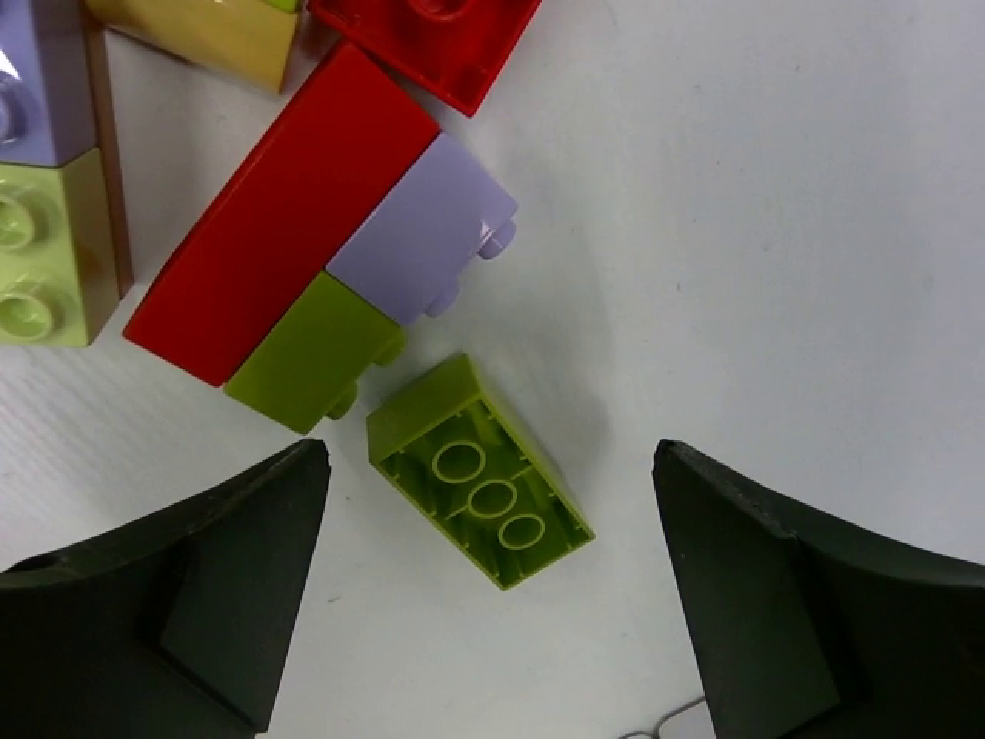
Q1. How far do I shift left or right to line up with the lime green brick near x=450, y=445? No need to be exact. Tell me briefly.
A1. I'd say 0.01 m left.

